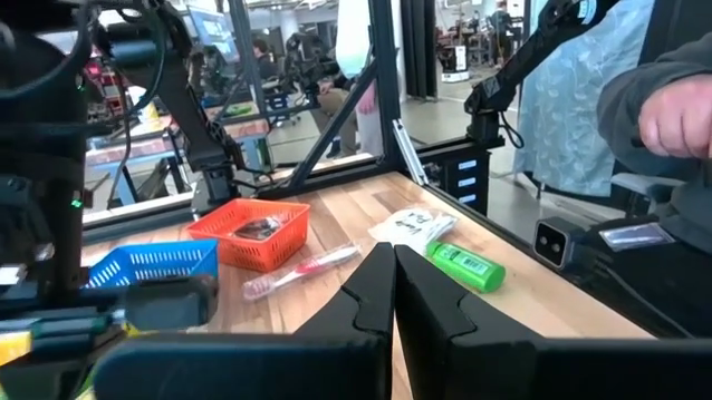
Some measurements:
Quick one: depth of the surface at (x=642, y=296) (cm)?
Approximately 32.9cm.
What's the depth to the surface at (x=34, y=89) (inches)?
Approximately 6.4in.
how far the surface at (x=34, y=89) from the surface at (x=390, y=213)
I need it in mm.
Approximately 477mm.
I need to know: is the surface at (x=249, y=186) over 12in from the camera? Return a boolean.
True
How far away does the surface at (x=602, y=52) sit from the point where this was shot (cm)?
Approximately 159.2cm.
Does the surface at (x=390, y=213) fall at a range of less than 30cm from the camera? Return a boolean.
False
